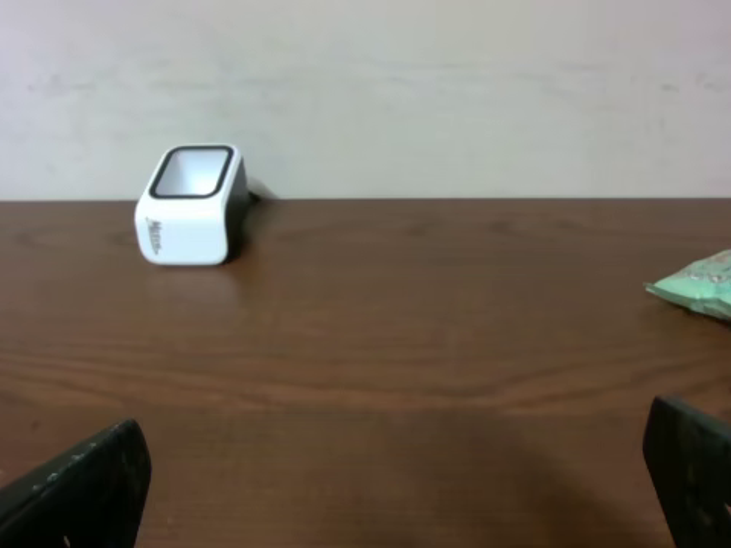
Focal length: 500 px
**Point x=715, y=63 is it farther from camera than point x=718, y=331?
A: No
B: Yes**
B: Yes

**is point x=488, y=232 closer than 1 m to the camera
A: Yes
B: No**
A: Yes

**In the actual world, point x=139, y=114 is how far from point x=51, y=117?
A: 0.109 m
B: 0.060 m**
A: 0.109 m

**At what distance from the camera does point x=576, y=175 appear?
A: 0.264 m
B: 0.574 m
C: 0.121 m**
B: 0.574 m

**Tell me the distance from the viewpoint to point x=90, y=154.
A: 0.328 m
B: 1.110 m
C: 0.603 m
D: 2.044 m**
C: 0.603 m

